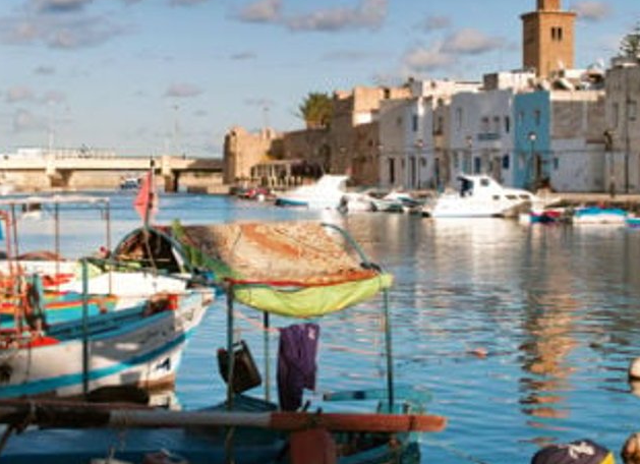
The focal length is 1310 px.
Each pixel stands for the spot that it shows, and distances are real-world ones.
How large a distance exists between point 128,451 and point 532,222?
5925cm

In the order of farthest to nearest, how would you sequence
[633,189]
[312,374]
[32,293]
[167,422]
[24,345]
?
[633,189] > [32,293] > [24,345] > [312,374] > [167,422]

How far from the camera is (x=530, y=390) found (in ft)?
66.5

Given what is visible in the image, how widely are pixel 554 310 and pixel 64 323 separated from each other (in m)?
14.3

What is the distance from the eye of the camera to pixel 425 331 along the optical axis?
2776 centimetres

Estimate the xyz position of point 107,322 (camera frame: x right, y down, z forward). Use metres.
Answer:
(-3.29, 1.39, 20.27)

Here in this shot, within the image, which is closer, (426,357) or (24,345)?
(24,345)

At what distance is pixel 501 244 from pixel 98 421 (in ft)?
144

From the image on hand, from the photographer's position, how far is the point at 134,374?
1960cm

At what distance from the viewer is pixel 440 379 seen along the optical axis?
70.6 feet

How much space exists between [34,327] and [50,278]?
9202 mm

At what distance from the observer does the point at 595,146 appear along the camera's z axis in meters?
78.8

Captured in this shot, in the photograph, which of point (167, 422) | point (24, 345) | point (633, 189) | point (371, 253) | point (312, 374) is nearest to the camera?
point (167, 422)

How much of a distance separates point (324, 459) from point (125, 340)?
814 centimetres

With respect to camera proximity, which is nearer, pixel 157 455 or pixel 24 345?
pixel 157 455

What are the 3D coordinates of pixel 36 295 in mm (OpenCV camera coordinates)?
(-4427, 992, 20384)

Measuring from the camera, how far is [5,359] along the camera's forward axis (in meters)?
17.2

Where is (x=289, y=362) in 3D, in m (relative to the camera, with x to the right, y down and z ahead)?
(-0.33, 1.40, 14.02)

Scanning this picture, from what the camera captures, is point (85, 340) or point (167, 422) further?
point (85, 340)

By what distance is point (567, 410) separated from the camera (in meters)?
18.5

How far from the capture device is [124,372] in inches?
763

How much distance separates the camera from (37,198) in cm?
2780

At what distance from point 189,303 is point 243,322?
7721mm
